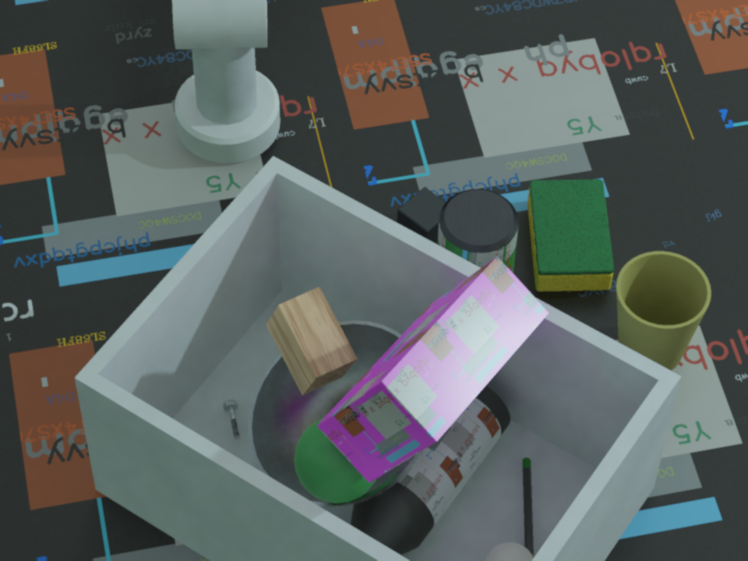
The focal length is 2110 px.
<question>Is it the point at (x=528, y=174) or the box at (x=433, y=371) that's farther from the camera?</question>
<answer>the point at (x=528, y=174)</answer>
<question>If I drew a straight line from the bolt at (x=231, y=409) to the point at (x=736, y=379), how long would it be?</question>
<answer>approximately 0.43 m</answer>
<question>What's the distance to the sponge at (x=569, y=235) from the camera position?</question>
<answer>approximately 1.85 m</answer>
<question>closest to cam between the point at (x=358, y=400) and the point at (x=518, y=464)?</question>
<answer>the point at (x=358, y=400)</answer>
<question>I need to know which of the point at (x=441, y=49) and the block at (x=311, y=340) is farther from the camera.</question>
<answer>the point at (x=441, y=49)</answer>
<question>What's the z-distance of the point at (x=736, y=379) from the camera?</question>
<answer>approximately 1.81 m</answer>
